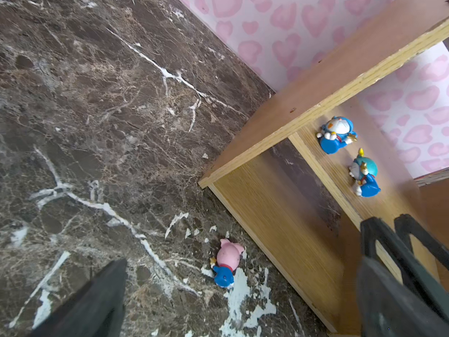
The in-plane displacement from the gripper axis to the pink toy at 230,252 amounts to 16 millimeters left and 178 millimeters down.
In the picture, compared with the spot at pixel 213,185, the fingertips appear lower.
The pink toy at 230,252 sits 234 millimeters from the gripper's fingertips.
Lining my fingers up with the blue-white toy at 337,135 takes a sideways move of 102 millimeters right.
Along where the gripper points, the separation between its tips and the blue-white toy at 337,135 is 174 millimeters.
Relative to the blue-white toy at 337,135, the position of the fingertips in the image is lower.
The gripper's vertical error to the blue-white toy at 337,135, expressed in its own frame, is 33 millimeters down.
